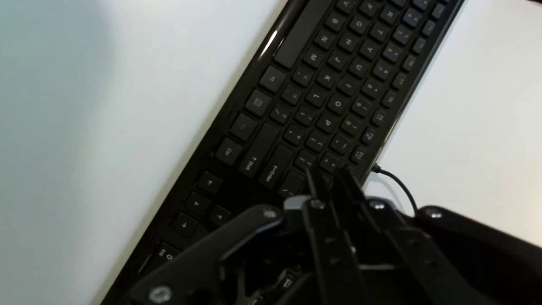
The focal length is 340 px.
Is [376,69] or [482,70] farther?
[482,70]

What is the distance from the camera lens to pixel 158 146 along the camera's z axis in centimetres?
28.1

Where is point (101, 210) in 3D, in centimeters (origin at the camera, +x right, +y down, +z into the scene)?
(-13.7, 4.7, 27.0)

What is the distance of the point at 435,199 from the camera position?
1.075ft

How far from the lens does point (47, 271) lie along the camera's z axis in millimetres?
261

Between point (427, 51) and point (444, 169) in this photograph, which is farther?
point (444, 169)

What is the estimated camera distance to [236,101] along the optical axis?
28.2cm

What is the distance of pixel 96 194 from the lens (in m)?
0.270

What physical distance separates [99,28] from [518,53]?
40.0 centimetres

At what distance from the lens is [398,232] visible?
102 mm

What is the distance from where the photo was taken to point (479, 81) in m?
0.342

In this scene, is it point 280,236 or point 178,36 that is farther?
point 178,36

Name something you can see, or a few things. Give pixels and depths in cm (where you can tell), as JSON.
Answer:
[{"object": "cord", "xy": [402, 183]}, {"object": "Enter key", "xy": [276, 167], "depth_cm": 27.9}]

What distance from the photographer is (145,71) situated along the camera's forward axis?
28.2 cm

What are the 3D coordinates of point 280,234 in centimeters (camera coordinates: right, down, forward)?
(0.3, 2.8, 11.5)

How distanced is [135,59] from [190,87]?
50mm

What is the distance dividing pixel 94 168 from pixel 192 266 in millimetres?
217
